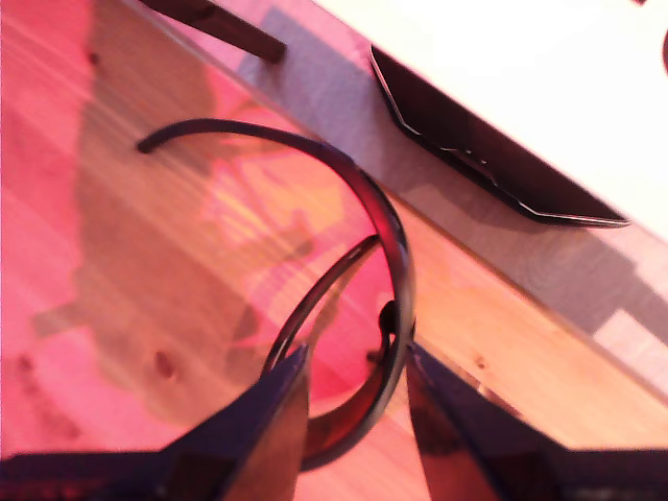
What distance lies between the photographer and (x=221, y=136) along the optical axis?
0.23 m

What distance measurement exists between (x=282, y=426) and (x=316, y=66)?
0.97 m

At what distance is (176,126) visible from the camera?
233 millimetres

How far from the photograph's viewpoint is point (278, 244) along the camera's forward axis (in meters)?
0.23

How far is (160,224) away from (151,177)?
24mm

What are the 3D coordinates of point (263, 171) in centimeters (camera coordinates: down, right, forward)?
(-4.1, -3.7, 22.6)

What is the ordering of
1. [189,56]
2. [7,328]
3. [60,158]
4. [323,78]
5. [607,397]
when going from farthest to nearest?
[323,78] → [7,328] → [60,158] → [189,56] → [607,397]

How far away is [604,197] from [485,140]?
0.65m

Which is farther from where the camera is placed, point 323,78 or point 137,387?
point 323,78

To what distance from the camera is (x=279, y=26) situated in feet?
3.21

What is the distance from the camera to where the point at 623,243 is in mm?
869

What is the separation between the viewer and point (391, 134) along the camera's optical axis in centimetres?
95.3

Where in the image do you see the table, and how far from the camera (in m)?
(126,262), 0.258 m

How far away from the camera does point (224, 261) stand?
0.791 ft

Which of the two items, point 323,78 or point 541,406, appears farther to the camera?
point 323,78

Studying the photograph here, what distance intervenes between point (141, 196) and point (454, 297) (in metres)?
0.17

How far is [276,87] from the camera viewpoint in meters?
1.01

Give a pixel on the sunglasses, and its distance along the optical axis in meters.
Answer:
(344, 314), 0.228 meters

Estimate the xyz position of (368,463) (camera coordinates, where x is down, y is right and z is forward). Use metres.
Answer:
(0.105, 0.014, 0.240)
